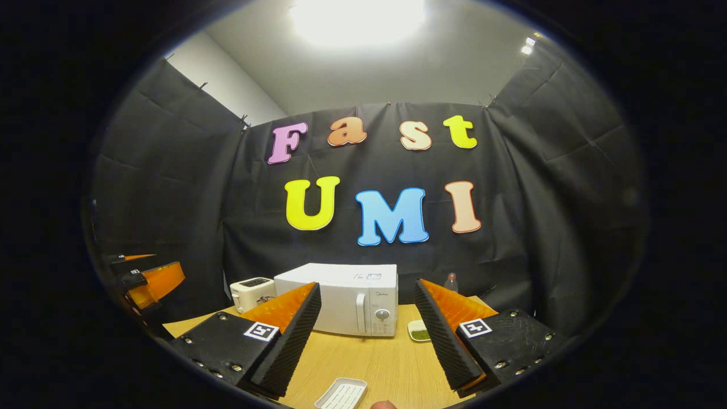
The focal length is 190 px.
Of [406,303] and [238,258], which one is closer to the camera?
[406,303]

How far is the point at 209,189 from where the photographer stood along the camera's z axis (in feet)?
3.051

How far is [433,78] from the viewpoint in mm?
1640

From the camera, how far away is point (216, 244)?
913mm

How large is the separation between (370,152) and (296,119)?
650 mm

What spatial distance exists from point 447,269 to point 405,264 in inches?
8.29

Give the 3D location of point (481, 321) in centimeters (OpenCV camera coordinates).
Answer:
(5.9, 6.6, 6.1)

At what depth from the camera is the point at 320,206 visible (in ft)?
3.070

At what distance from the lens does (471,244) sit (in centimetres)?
77.9

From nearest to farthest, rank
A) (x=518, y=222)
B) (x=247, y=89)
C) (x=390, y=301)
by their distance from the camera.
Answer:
(x=390, y=301)
(x=518, y=222)
(x=247, y=89)

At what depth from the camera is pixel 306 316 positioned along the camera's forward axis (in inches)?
3.77

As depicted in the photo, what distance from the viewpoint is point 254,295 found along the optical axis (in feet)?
1.788

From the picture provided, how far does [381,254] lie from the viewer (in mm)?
848

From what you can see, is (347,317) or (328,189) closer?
(347,317)

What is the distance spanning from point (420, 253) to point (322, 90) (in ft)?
8.050

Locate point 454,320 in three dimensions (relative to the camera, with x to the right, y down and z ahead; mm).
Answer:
(52, 74, 75)

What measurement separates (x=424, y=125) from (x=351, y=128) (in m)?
0.440

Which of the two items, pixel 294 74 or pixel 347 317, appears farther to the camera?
pixel 294 74

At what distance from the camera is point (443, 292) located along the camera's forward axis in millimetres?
114

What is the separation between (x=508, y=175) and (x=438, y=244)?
58.7 cm

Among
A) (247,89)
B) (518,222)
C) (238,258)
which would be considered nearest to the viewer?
(518,222)

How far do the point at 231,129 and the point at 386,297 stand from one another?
1.577 m

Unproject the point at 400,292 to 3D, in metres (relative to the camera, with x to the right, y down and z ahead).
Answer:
(0.177, 0.483, 0.786)
